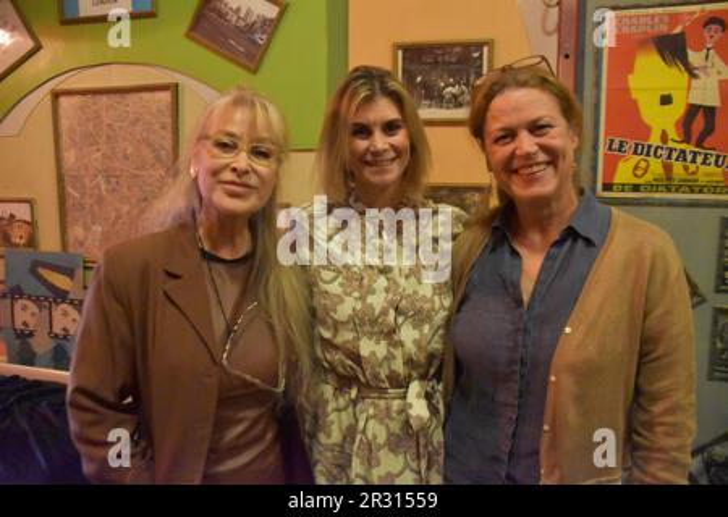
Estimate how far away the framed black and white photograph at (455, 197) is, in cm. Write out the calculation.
Endpoints: (426, 195), (490, 196)
Actual size ≈ 17.3 cm
Size in pixels = √((490 - 426)² + (196 - 195)²) = 64 px
Focal length ≈ 560 px
Depth = focal length × actual size / size in pixels = 560 × 17.3 / 64 = 151.4 cm
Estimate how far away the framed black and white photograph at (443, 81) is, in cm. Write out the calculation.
Endpoints: (394, 66), (491, 66)
Actual size ≈ 25.5 cm
Size in pixels = 491 - 394 = 97 px
Depth = focal length × actual size / size in pixels = 560 × 25.5 / 97 = 147.2 cm
